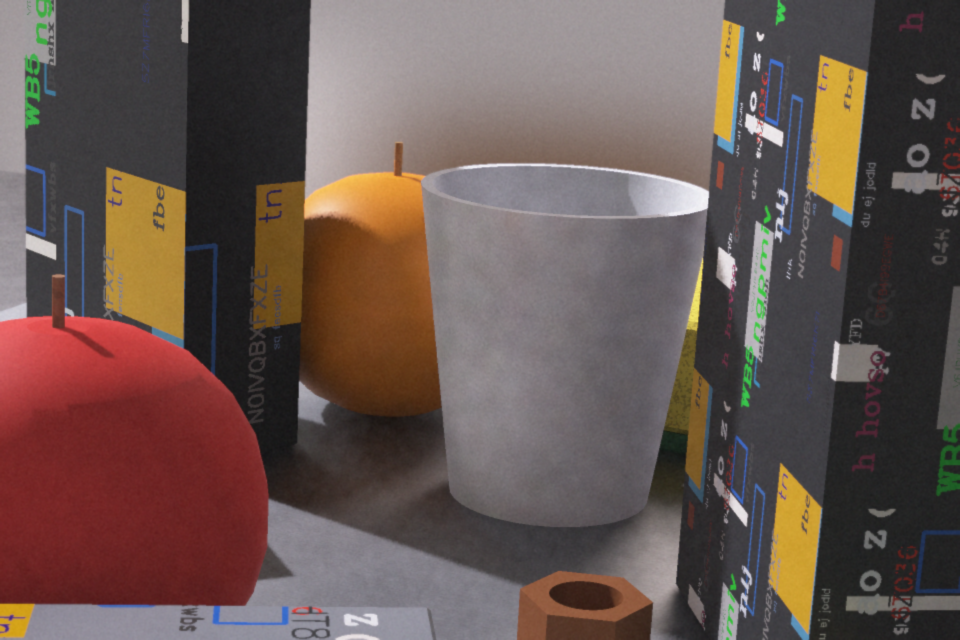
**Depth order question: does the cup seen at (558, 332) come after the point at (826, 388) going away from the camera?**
Yes

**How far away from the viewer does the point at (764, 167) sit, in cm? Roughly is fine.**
Roughly 39 cm from the viewpoint.

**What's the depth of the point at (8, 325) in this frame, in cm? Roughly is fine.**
Maybe 37 cm.

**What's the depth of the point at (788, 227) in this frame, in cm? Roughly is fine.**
Approximately 37 cm.

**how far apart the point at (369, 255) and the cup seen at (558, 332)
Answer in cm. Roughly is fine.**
9 cm or so.

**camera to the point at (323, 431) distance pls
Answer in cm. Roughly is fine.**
I'd say 56 cm.

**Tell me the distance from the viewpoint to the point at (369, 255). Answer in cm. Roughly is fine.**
The point at (369, 255) sits about 54 cm away.

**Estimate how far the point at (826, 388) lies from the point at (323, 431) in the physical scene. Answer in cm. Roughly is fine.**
24 cm or so.

